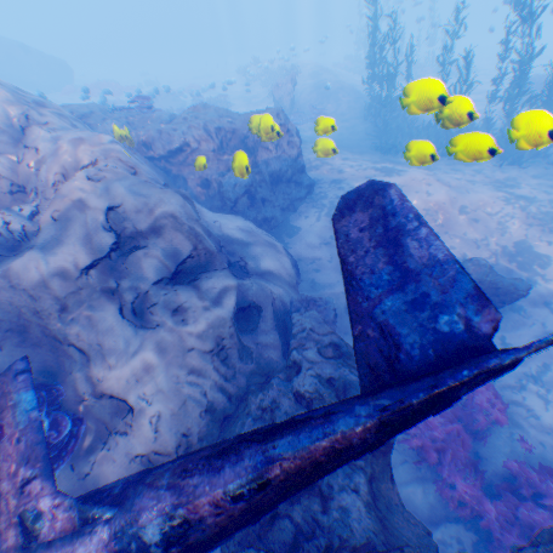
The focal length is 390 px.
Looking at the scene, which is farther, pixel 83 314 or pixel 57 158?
pixel 57 158

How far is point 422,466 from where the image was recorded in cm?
869

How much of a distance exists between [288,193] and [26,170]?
7492 mm

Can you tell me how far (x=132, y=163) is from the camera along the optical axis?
8.34 metres

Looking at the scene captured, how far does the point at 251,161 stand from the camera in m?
13.0

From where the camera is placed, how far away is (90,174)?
277 inches

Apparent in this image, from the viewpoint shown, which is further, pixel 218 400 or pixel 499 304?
pixel 499 304

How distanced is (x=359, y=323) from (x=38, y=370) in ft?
19.2

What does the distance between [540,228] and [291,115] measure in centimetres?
1572

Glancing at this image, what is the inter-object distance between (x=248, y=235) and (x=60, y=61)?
40371 mm

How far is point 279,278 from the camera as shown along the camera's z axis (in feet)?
30.5

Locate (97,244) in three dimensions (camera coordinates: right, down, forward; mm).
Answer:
(-3078, -580, 6631)

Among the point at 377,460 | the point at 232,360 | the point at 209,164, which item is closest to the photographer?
the point at 377,460

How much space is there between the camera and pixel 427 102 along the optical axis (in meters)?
5.69

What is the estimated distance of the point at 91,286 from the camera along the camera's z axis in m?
6.47

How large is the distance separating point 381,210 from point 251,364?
3903 millimetres

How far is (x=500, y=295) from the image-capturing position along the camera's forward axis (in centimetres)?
991

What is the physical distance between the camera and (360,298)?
4699mm

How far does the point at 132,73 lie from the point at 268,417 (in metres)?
60.6

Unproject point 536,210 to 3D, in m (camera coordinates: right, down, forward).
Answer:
(8.71, -2.27, 12.88)

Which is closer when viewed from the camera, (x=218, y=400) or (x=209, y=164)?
(x=218, y=400)

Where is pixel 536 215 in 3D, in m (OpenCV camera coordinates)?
(8.61, -2.08, 12.75)

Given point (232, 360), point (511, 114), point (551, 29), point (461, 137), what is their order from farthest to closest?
point (551, 29), point (511, 114), point (232, 360), point (461, 137)
